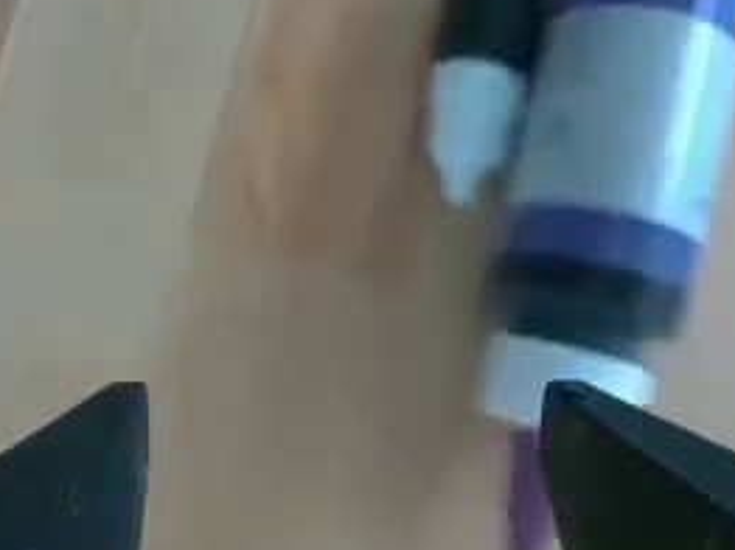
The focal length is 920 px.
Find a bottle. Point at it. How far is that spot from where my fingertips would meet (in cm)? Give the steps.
Where the fingertips would meet: at (368, 436), depth ≈ 10.9 cm
Bottle: at (641, 57), depth ≈ 16.3 cm
Ahead = object depth - fingertip depth = 16.3 - 10.9 = 5.4 cm
Right of the fingertips ≈ 5.4 cm
Down from the fingertips ≈ -5.8 cm
Distance = sqrt(ahead^2 + right^2 + down^2) = sqrt(5.4^2 + 5.4^2 + (-5.8)^2) = 9.6 cm
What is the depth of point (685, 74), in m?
0.160
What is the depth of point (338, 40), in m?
0.190
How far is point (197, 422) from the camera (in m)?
0.179
